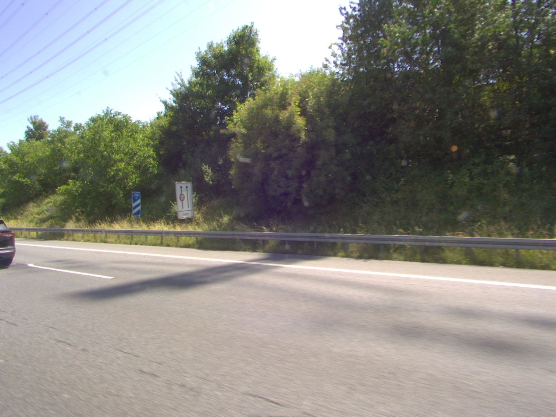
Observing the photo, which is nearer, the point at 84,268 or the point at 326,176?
the point at 84,268

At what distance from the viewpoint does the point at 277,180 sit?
18191mm

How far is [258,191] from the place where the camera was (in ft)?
62.1

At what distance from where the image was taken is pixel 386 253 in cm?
1196

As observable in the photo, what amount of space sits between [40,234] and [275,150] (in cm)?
1970

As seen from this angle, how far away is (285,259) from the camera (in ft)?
38.8

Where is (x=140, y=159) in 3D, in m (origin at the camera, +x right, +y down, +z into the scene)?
(-11.12, -3.82, 27.62)

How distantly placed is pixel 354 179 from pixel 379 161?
1.79 meters

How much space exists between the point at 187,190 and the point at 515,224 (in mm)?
15948

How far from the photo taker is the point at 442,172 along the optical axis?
17.1 m

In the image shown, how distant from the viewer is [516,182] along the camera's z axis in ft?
49.5

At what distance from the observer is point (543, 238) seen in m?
10.00

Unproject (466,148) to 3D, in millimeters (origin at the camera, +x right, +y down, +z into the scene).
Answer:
(9381, -2865, 17067)

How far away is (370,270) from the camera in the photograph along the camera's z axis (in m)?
9.38

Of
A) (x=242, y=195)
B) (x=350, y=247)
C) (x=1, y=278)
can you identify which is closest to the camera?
(x=1, y=278)

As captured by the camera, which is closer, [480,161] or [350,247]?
[350,247]

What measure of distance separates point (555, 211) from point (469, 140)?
18.5ft

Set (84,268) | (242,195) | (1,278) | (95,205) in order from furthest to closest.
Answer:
1. (95,205)
2. (242,195)
3. (84,268)
4. (1,278)

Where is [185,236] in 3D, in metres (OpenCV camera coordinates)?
(-4.81, 1.42, 17.68)

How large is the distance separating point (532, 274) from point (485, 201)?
6712mm

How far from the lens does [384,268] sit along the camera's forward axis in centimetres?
988

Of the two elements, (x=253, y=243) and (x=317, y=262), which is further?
(x=253, y=243)

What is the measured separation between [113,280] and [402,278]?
6903 mm
